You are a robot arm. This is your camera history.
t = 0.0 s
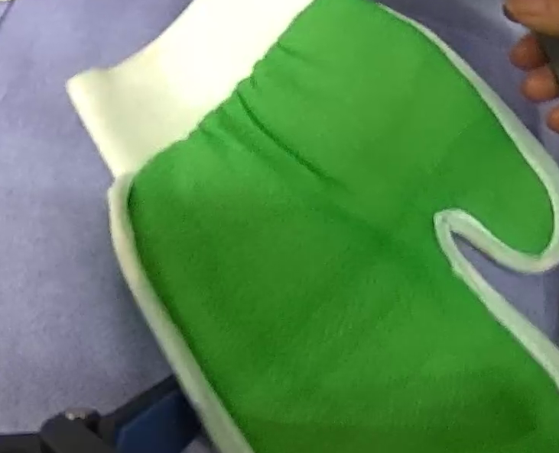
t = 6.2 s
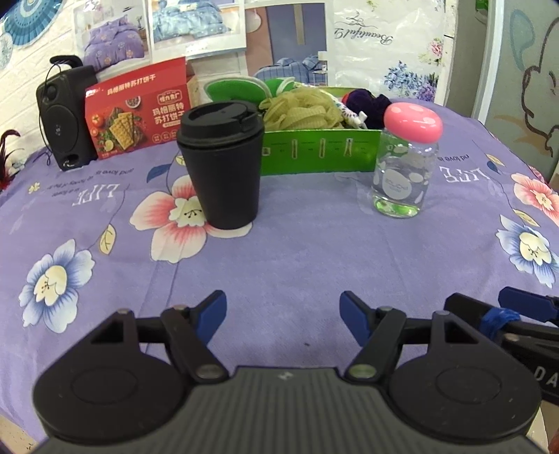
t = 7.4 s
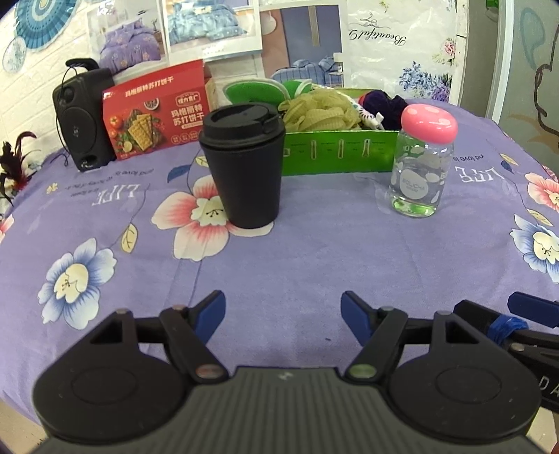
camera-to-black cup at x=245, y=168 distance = 23 cm
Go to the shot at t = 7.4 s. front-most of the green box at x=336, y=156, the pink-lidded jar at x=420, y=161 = the pink-lidded jar
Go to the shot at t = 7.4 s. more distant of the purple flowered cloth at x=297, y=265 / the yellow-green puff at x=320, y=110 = the yellow-green puff
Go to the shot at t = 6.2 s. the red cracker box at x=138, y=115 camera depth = 41 cm
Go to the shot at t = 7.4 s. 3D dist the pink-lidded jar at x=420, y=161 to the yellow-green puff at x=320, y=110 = 14 cm
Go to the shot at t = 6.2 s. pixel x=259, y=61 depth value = 48 cm
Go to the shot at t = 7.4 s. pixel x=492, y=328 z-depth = 10 cm
